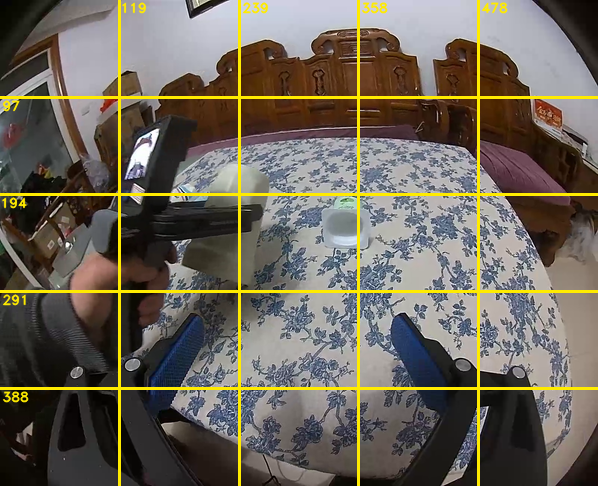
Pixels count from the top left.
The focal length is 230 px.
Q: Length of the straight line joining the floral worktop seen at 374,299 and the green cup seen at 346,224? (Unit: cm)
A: 10.6
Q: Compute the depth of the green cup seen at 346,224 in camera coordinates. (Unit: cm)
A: 30.3
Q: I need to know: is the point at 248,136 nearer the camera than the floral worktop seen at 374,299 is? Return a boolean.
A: false
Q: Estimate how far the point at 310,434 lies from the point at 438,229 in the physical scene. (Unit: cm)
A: 33.2
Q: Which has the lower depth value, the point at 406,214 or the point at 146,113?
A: point at 406,214
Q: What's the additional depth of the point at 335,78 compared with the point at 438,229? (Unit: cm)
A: 74.0
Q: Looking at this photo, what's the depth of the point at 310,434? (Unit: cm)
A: 16.1
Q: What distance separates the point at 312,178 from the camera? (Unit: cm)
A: 49.6
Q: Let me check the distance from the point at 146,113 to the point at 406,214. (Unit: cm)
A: 241.5
